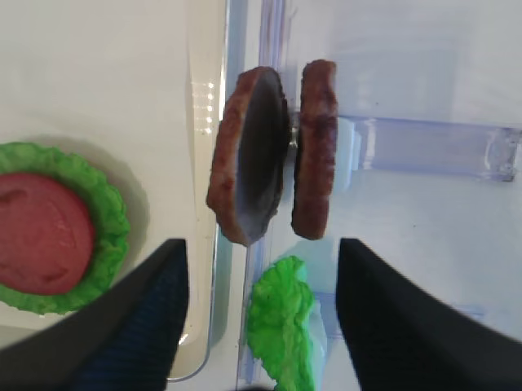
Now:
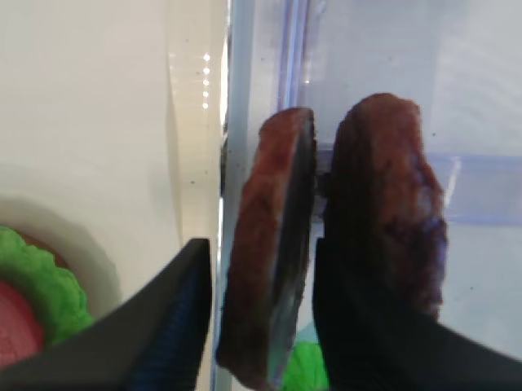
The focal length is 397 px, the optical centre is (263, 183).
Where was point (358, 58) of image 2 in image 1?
[318, 47]
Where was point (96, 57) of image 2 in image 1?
[142, 44]
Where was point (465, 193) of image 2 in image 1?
[398, 147]
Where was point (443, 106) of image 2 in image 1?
[379, 81]
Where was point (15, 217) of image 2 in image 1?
[79, 155]
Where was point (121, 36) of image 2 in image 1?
[159, 30]
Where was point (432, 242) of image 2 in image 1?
[326, 127]
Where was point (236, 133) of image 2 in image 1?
hidden
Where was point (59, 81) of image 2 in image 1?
[117, 59]
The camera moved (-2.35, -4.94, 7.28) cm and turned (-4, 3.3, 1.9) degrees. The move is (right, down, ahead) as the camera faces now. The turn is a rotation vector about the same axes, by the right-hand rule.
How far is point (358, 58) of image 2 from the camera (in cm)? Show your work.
Match in image 1: (318, 47)
Lens distortion: small
With the camera's turn undone = (318, 47) rotated by (4, -3.3, -1.9) degrees = (291, 15)
Parallax in x = 291 − 358 = -67 px
Pixels from centre = 291 − 263 = 28 px
Depth = (focal length × move right − pixels from centre × move ahead) ÷ parallax = (397 × (-2.35) − 28 × 7.28) ÷ (-67) = (-932.95 − 203.84) ÷ (-67) = -1136.79 ÷ (-67) = 17.0 cm
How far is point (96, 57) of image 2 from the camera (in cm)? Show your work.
Match in image 1: (142, 44)
Lens distortion: small
With the camera's turn undone = (142, 44) rotated by (4, -3.3, -1.9) degrees = (108, 14)
Parallax in y = 14 − 57 = -43 px
Pixels from centre = 14 − 183 = -169 px
Depth = (focal length × move down − pixels from centre × move ahead) ÷ parallax = (397 × (-4.94) − (-169) × 7.28) ÷ (-43) = (-1961.18 − (-1230.32)) ÷ (-43) = -730.86 ÷ (-43) = 17.0 cm
